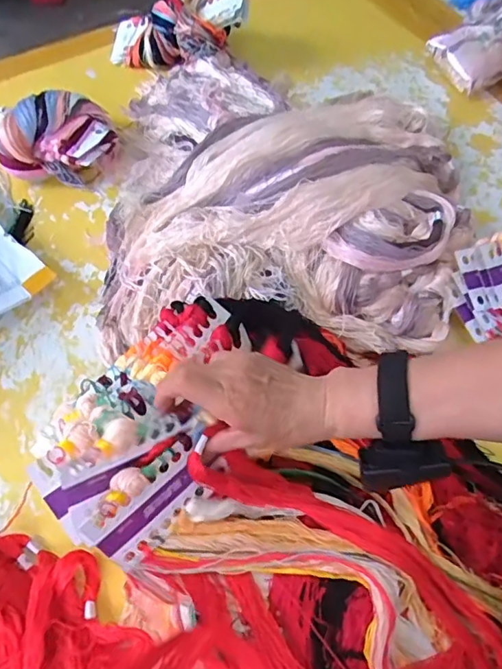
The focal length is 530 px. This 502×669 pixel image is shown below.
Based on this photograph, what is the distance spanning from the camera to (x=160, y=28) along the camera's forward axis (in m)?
0.923

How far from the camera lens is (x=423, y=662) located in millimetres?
449

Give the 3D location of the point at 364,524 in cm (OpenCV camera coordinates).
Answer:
(10.7, 17.9, 49.2)

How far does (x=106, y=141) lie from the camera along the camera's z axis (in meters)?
0.808

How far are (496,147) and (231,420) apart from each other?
2.528 ft

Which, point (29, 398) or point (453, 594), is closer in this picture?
point (453, 594)

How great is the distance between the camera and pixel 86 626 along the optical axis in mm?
507

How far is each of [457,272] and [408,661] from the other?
47.0cm

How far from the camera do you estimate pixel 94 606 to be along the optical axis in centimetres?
52.5

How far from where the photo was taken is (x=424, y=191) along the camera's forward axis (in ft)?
2.478

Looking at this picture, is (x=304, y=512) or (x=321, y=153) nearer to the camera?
(x=304, y=512)

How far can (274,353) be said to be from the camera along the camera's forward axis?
1.581 feet

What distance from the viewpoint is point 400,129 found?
84.7 cm

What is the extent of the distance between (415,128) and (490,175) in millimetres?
160

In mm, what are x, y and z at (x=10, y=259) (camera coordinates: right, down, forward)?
(-323, -100, 717)

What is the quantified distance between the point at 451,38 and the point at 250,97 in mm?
426

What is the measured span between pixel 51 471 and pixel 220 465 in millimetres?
150

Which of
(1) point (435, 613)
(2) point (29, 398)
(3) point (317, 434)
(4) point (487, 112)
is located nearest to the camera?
(3) point (317, 434)

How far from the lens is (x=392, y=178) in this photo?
74.5 centimetres

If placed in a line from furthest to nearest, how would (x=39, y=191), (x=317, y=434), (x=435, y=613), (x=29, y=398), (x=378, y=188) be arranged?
(x=39, y=191) → (x=378, y=188) → (x=29, y=398) → (x=435, y=613) → (x=317, y=434)

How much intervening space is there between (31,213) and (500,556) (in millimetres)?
770

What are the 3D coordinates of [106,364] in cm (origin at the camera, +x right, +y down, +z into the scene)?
(-18.2, 3.8, 66.9)

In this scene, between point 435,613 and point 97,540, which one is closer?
point 97,540
